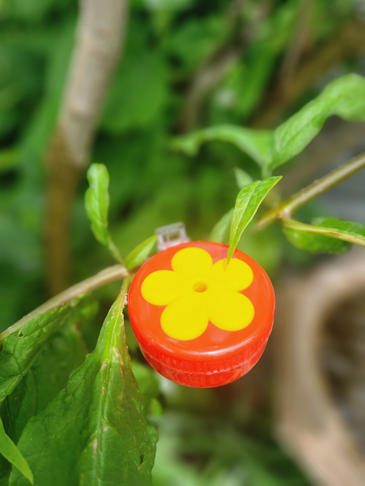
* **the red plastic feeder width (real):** 6 centimeters
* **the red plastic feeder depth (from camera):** 18 centimeters
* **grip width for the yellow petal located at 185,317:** 2 centimeters
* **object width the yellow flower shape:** 4 centimeters
